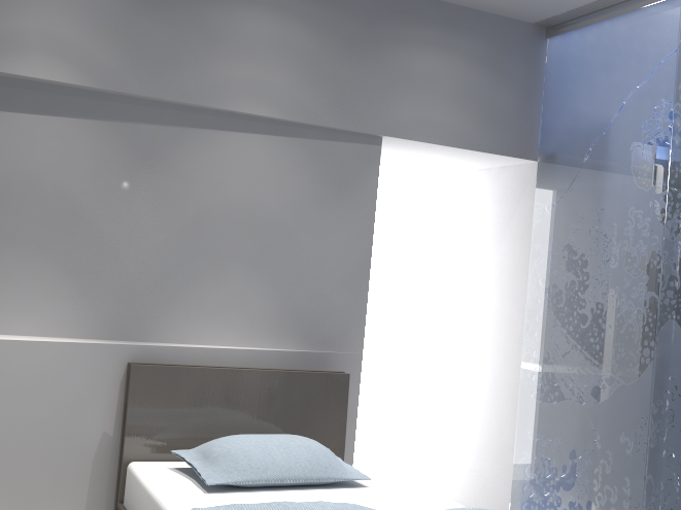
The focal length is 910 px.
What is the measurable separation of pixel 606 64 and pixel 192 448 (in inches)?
107

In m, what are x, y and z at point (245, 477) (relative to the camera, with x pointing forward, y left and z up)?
(3.53, 0.36, -0.85)

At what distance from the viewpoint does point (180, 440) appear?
4.00 meters

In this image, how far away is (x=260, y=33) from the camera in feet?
14.1

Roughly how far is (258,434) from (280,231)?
0.97 m

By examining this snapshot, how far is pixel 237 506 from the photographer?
2988mm

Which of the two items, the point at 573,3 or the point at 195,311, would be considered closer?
the point at 195,311

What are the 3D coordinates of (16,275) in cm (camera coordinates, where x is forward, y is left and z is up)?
(394, 139, -9)

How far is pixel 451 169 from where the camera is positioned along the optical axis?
18.7 ft

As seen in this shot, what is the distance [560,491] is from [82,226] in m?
2.63

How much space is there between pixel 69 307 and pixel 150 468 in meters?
0.80

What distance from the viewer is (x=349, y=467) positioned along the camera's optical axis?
3890 millimetres

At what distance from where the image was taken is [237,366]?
14.0 feet

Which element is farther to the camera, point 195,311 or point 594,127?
point 594,127

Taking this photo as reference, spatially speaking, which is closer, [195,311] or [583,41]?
[195,311]

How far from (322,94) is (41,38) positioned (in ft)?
4.33

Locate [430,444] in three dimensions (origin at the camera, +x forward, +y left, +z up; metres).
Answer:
(5.81, -0.57, -1.20)

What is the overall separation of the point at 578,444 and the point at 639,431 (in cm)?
43

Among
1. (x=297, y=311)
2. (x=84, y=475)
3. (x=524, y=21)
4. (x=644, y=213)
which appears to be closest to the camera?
(x=84, y=475)

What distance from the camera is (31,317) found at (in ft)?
13.0

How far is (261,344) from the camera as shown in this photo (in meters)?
4.38

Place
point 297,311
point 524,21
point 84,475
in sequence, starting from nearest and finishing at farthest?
1. point 84,475
2. point 297,311
3. point 524,21

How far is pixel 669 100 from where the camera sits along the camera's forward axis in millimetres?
4090
